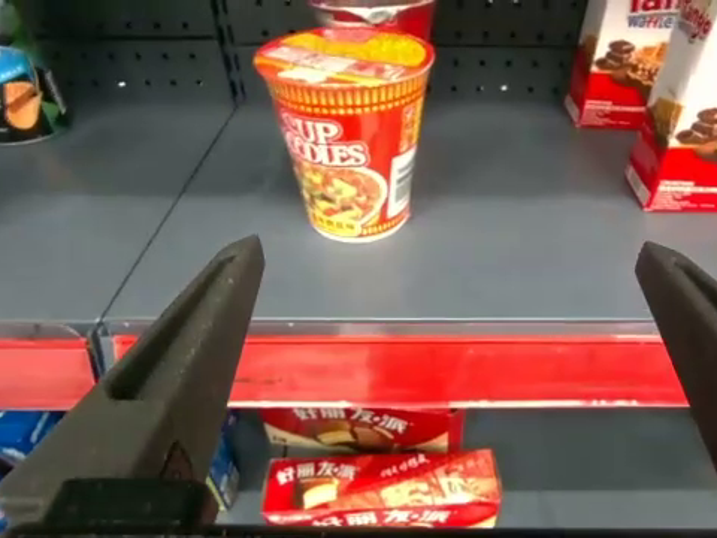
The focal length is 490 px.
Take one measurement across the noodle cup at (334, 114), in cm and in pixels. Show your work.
Physical span: about 12.3 cm
Endpoints: (316, 229), (348, 28)
Apparent span = sqrt((348 - 316)^2 + (229 - 28)^2) = 204 px
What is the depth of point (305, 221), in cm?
33.0
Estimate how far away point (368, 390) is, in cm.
25.9
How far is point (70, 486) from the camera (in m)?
0.06
